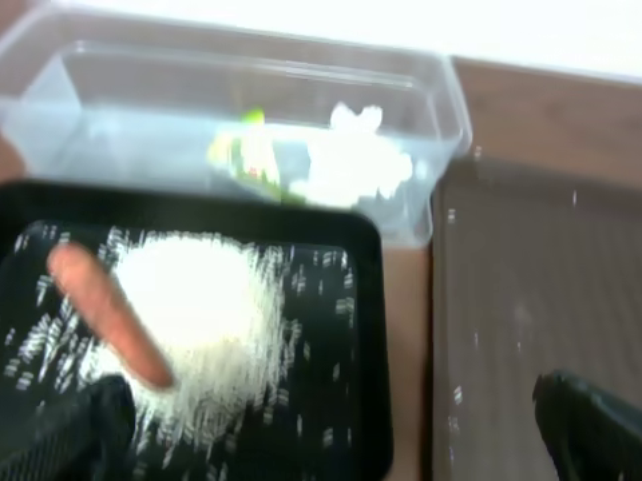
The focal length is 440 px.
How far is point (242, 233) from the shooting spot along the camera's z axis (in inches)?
13.10

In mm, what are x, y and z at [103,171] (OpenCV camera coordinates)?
(-153, -49, 309)

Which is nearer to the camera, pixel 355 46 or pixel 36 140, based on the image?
pixel 36 140

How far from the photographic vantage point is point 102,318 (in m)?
0.264

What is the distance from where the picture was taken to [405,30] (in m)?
0.551

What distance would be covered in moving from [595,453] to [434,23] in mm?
569

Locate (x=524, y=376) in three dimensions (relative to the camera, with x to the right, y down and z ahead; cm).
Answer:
(13.8, 9.2, 28.8)

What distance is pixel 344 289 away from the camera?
318 millimetres

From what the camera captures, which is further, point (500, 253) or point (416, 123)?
point (416, 123)

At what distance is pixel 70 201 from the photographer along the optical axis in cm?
31.5

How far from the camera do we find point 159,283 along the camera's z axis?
0.305 m

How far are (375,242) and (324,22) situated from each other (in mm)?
374

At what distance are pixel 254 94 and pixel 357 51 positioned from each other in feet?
0.334

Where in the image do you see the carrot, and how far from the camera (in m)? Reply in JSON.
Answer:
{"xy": [109, 321], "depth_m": 0.263}

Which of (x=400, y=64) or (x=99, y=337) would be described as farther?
(x=400, y=64)

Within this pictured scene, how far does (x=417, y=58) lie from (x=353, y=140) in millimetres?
133

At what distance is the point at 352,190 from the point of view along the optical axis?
31.4cm

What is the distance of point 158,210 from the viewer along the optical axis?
321 millimetres
